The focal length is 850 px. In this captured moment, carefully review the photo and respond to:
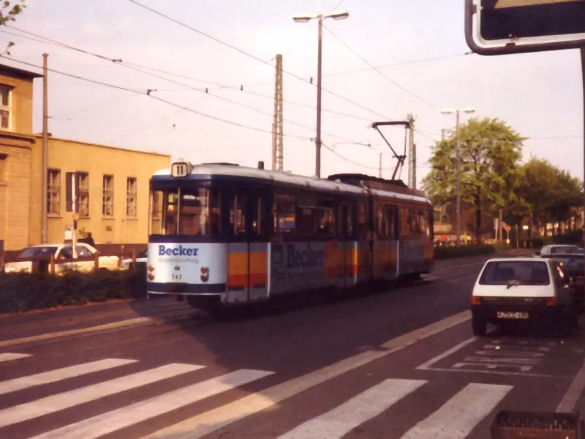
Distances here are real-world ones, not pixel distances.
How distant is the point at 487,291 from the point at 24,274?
416 inches

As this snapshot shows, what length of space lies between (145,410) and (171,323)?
8.74 metres

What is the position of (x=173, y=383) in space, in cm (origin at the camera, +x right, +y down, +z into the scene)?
(-150, 207, 1075)

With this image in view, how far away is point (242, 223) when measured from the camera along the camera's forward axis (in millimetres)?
18726

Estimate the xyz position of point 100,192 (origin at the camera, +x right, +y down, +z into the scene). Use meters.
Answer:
(-11.20, -1.56, 49.84)

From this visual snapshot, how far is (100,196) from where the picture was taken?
49.7 metres

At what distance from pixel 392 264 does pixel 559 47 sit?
996 inches

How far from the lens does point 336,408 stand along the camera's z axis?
923cm

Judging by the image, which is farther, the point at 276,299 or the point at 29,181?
the point at 29,181

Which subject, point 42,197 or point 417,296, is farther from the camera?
point 42,197

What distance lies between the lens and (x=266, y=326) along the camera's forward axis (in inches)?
689

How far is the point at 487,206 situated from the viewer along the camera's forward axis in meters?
76.3

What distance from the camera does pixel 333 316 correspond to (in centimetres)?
1999

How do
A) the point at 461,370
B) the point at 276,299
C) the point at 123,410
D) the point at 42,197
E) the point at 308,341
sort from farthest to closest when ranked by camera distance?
the point at 42,197, the point at 276,299, the point at 308,341, the point at 461,370, the point at 123,410

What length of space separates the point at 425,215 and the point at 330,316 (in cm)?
1420

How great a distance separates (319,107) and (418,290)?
9.62m

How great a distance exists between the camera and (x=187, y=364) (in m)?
12.4

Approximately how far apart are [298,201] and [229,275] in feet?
12.3

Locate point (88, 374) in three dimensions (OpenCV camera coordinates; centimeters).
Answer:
(-271, 206, 1136)

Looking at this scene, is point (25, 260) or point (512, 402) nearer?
point (512, 402)

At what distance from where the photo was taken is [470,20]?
3.78 metres

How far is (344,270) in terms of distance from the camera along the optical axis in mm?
24389

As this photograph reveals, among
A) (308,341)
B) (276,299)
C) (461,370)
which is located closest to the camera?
(461,370)
